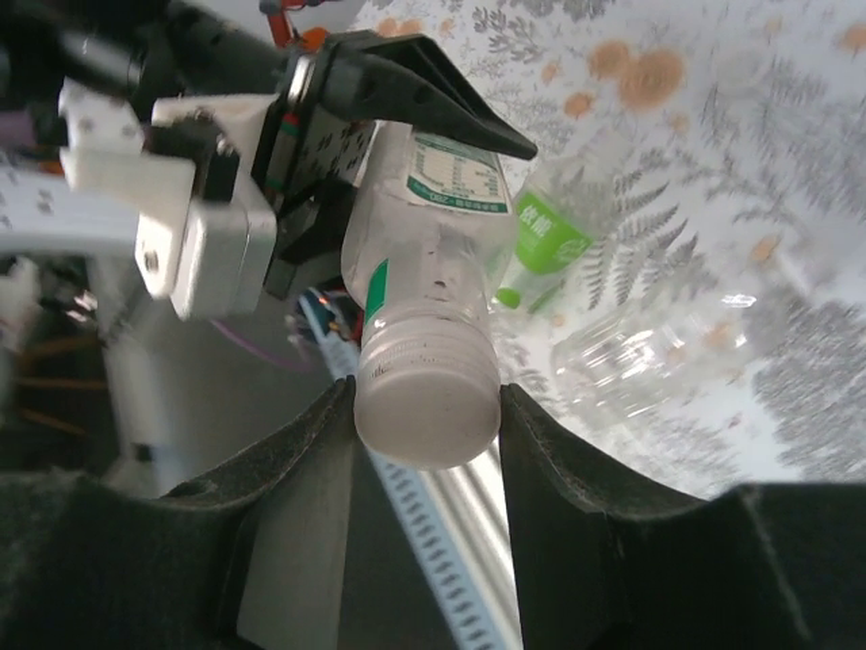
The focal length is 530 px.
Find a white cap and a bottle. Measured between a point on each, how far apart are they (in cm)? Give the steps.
White cap: pixel (428, 375), depth ≈ 13.2 cm
Bottle: pixel (430, 236), depth ≈ 18.8 cm
Gap in the image plane ≈ 4.4 cm
Depth gap = 18.8 − 13.2 = 5.6 cm
Distance = √(gap in the image plane² + depth gap²) = √(4.4² + 5.6²) = 7.1 cm
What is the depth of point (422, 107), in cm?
21.2
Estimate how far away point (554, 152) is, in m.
0.429
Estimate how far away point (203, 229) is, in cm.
14.8
